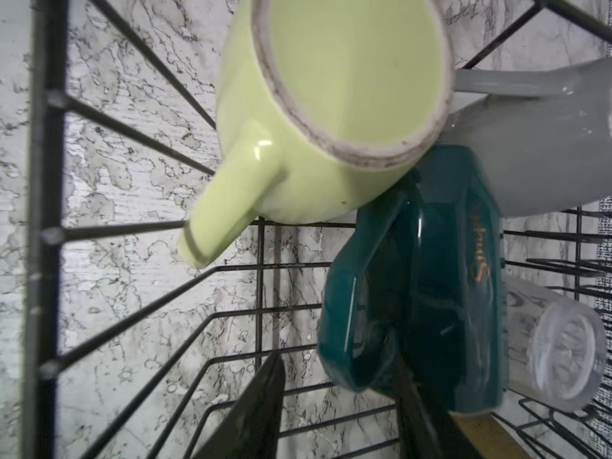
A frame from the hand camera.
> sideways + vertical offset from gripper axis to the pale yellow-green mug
It needs 0.1 inches left and 3.5 inches up.
